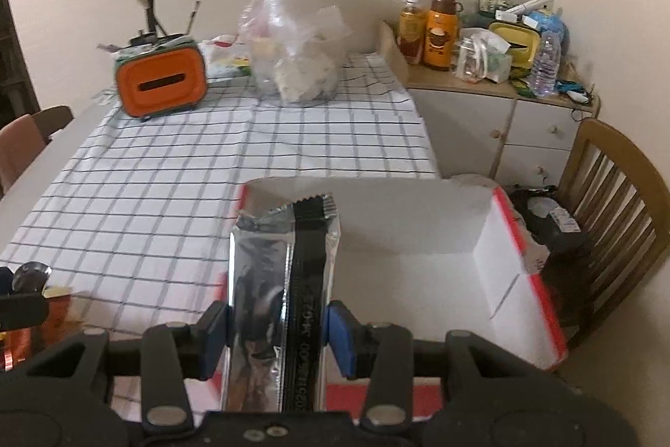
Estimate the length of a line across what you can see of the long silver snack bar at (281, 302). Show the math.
True size ≈ 3.5 cm
Endpoints: (229, 299), (326, 306)
Size in the image = sqrt((326 - 229)^2 + (306 - 299)^2) = 97 px
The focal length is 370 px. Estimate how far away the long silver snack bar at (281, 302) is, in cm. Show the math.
Distance = focal length * true size / size in the image = 370 * 3.5 / 97 = 13.4 cm
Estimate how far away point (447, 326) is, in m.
0.369
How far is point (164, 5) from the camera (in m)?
0.990
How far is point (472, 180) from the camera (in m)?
0.896
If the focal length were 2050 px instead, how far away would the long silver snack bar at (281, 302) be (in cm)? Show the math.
Distance = focal length * true size / size in the image = 2050 * 3.5 / 97 = 74.0 cm
